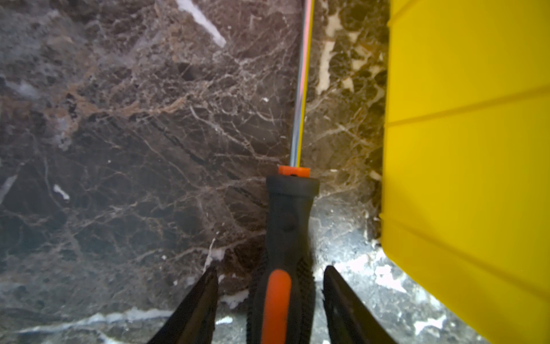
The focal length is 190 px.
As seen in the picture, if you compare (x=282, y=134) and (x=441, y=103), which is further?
(x=282, y=134)

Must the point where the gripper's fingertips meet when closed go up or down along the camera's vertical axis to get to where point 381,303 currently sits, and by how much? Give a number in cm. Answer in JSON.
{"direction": "down", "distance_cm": 1.9}

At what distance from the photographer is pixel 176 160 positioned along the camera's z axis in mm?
97

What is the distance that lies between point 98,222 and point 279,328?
0.322 feet

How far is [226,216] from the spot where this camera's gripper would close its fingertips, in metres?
0.036

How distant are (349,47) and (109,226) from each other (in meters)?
0.148

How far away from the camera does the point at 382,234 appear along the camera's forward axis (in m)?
0.099

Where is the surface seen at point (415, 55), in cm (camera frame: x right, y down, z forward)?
(5.9, -4.3, 7.8)

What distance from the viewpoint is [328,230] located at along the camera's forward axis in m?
0.102

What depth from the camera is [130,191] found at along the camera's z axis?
97mm

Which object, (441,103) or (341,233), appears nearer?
(441,103)

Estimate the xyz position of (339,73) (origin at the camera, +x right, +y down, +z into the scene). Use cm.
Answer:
(3.5, -4.5, 9.9)

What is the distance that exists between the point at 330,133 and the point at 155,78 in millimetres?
91

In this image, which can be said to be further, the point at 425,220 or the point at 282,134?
the point at 282,134

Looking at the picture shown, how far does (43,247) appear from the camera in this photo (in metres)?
0.096

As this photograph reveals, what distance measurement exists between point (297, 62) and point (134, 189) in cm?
10.2

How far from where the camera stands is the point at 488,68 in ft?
0.171

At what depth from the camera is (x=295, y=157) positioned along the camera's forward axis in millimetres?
95

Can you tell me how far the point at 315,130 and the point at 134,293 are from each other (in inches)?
4.80

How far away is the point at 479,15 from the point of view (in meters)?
0.054

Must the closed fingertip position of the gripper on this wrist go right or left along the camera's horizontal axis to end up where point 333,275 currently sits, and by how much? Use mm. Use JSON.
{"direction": "right", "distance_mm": 29}

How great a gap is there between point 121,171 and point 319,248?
108 millimetres

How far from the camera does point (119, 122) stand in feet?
0.312

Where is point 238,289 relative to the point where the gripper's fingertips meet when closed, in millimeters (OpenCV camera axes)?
(-16, 10, 7)

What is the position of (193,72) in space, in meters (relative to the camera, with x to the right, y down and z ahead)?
(-0.038, -0.044, 0.096)
